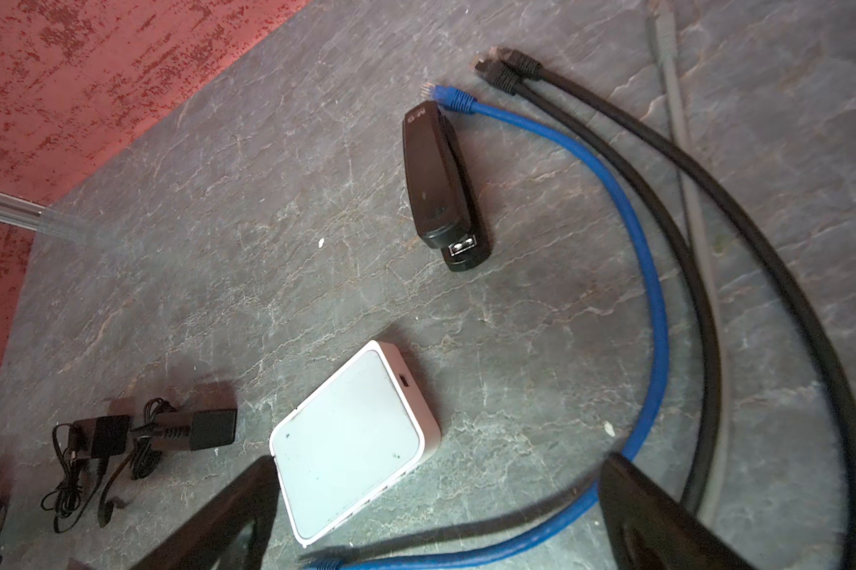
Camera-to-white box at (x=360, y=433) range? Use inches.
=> 7.6
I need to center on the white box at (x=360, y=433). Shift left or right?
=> left
